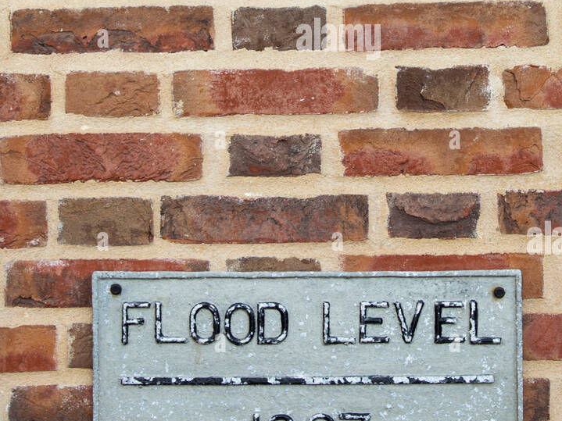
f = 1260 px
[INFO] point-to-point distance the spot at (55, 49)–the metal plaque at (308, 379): 1.5 feet
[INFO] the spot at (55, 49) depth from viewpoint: 4.5 feet
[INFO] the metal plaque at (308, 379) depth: 4.4 feet
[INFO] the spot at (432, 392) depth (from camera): 4.5 feet
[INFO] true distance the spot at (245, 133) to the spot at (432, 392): 1.1 feet
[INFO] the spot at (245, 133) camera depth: 4.5 feet
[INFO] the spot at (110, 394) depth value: 4.4 feet
